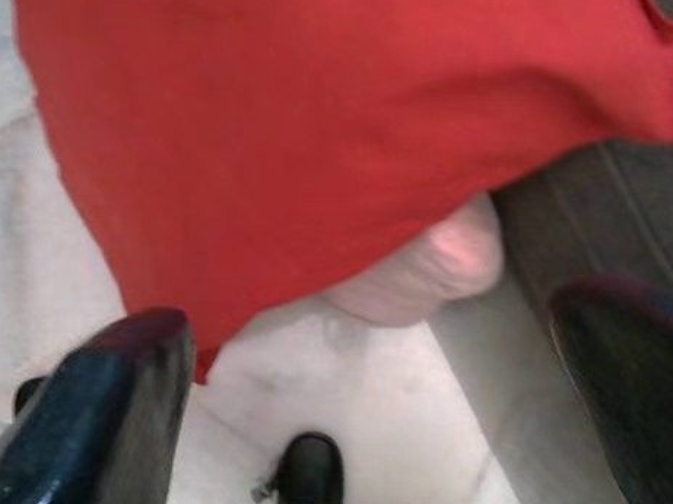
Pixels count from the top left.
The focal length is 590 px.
[request] Going by depth from the camera, is the point at column 575, row 192 the nearer one relative to the point at column 38, row 291? Answer yes or no.
[reply] yes
[request] Along the viewing direction, how far away is the point at column 450, row 465? Round it.
[reply] ~63 centimetres
[request] Which is farther from the spot the photo was taken from, the point at column 346, row 414 or the point at column 32, row 421?
[reply] the point at column 346, row 414
[request] Which is nearer to the camera, would you say: the point at column 337, row 12 or the point at column 57, row 164?
[reply] the point at column 337, row 12
